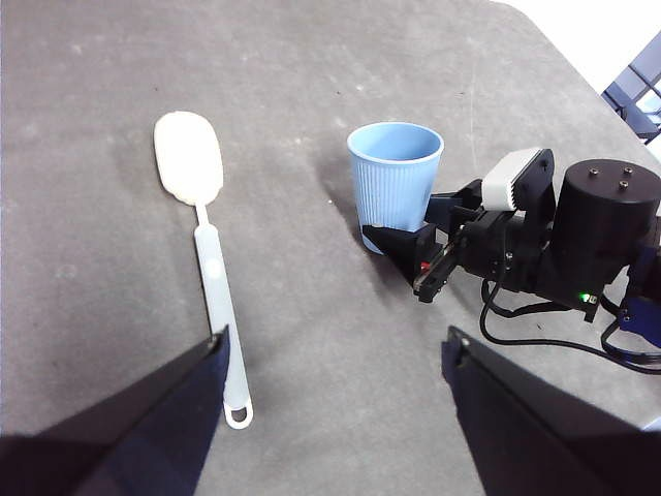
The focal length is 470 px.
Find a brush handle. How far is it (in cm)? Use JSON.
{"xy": [208, 242], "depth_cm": 39.0}
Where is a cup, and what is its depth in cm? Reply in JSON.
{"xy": [384, 196], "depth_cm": 40.9}
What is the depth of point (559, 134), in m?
0.77
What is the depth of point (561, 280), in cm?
34.8
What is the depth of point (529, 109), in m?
0.79
